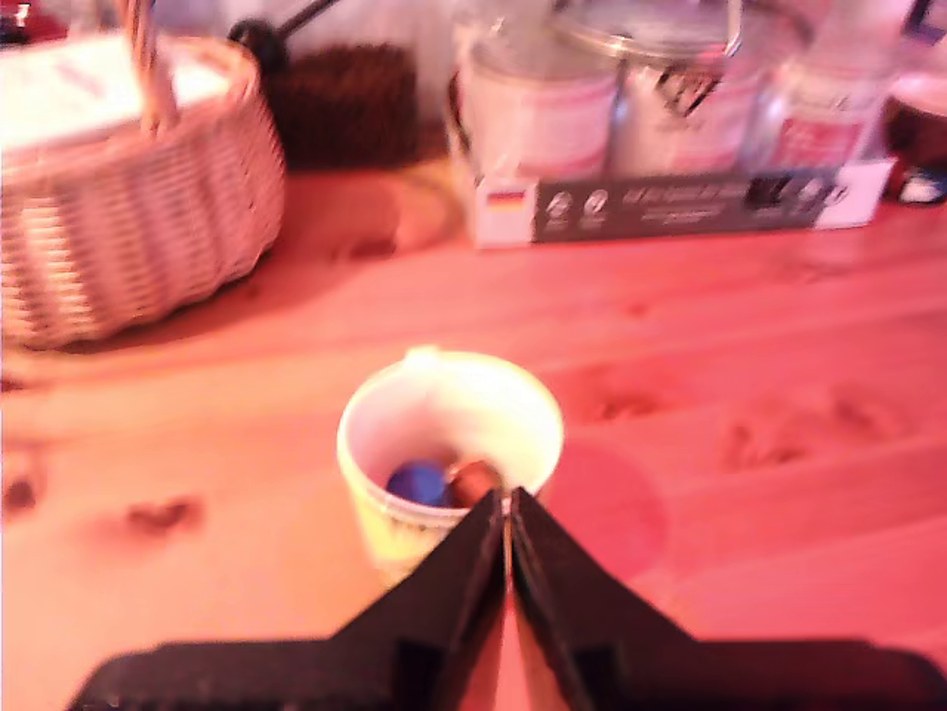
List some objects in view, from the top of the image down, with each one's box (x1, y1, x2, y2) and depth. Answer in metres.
- wicker basket: [1, 0, 284, 348], 0.351 m
- glass jar: [769, 1, 895, 167], 0.448 m
- brown brush: [263, 44, 419, 169], 0.537 m
- cardboard tray: [445, 107, 895, 249], 0.466 m
- white paper cup: [337, 348, 564, 587], 0.286 m
- blue ball: [386, 461, 451, 507], 0.265 m
- brown ball: [448, 461, 502, 508], 0.284 m

